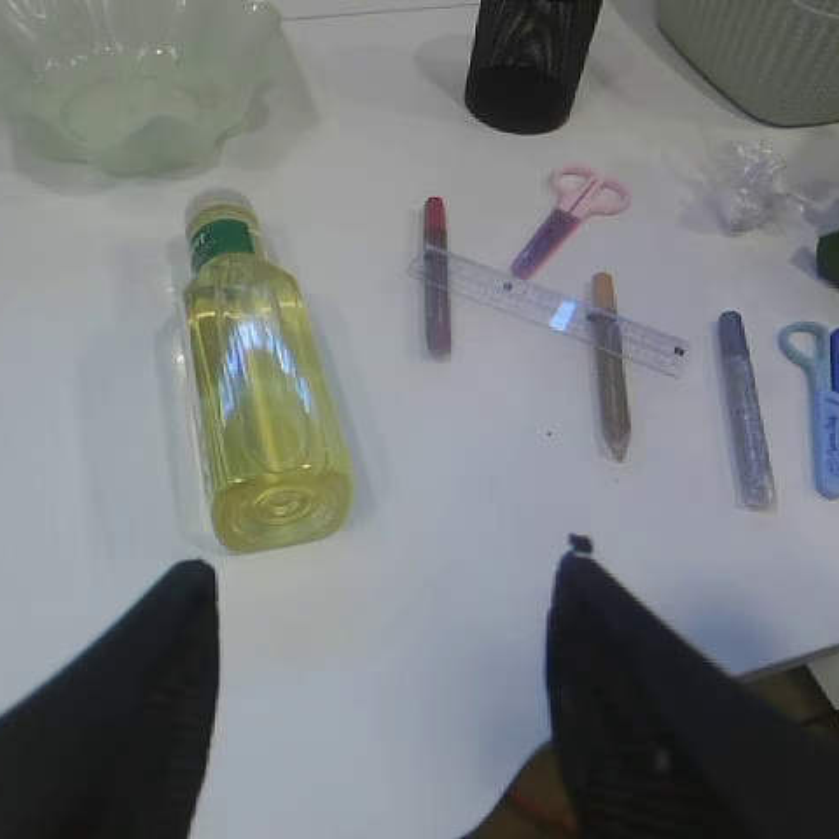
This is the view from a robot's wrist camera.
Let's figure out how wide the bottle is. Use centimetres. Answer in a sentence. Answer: The width of the bottle is 5.7 cm.
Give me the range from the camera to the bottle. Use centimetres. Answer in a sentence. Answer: The estimated depth of the bottle from the camera is 36.1 cm.
